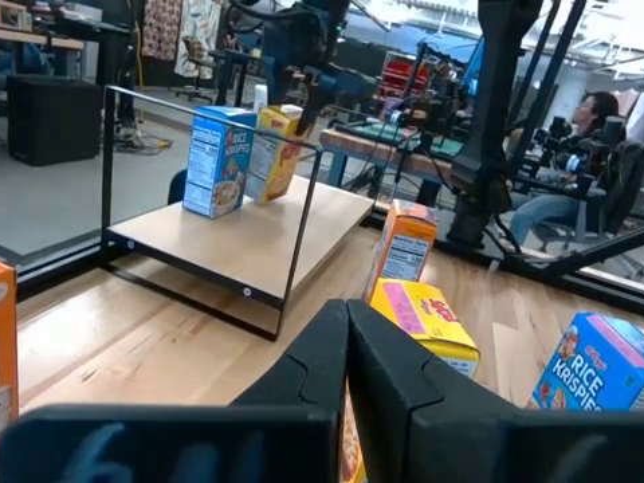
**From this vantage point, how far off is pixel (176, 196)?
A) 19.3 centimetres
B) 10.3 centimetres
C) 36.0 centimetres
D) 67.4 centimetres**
D) 67.4 centimetres

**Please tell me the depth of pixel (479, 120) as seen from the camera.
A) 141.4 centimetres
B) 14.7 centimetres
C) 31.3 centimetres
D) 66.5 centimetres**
D) 66.5 centimetres

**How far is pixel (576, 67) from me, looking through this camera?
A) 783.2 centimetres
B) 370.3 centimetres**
B) 370.3 centimetres

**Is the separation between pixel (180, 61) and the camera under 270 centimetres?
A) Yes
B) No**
B) No

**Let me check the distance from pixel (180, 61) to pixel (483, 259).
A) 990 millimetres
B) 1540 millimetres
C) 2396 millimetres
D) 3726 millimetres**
D) 3726 millimetres

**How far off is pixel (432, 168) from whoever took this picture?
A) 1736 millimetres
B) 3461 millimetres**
A) 1736 millimetres

